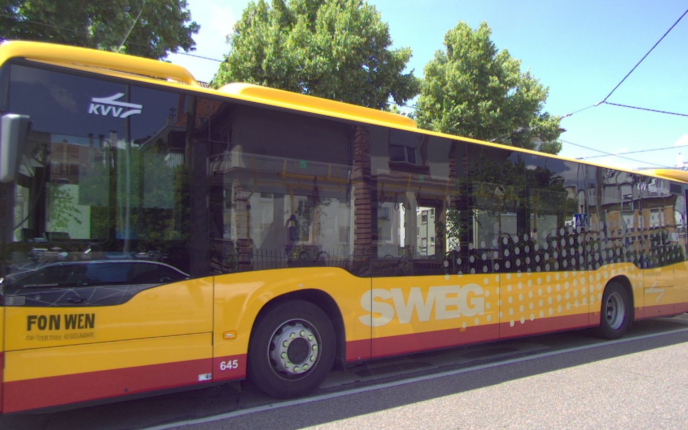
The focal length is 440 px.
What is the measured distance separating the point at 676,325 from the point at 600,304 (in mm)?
2208

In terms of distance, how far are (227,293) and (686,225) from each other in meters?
9.50

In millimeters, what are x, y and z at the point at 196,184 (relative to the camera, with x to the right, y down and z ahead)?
(-1280, -251, 3816)

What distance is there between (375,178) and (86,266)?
15.2ft

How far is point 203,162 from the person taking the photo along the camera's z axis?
3.92 meters

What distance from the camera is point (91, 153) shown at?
344 cm

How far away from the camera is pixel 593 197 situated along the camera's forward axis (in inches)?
420

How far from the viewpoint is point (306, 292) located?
197 inches

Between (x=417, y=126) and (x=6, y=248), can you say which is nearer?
(x=6, y=248)

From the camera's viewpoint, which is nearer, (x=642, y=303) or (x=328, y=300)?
(x=328, y=300)

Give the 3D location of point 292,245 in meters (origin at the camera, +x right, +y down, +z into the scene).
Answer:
(-0.54, 0.31, 4.61)

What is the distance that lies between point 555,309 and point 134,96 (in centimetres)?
606

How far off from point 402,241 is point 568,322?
290 centimetres

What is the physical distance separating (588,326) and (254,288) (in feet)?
19.9

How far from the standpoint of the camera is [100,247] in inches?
142

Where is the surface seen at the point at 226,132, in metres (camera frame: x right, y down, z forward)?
(-1.10, -0.74, 4.15)

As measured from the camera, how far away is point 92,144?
3474 mm

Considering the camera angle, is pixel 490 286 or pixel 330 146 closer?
pixel 330 146

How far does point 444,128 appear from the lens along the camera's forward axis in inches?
222

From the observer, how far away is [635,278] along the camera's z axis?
778 cm

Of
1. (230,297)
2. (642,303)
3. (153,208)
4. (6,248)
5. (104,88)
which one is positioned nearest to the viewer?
(6,248)

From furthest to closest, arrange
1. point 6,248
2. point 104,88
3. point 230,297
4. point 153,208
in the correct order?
point 153,208, point 230,297, point 104,88, point 6,248

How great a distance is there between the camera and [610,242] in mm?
7514
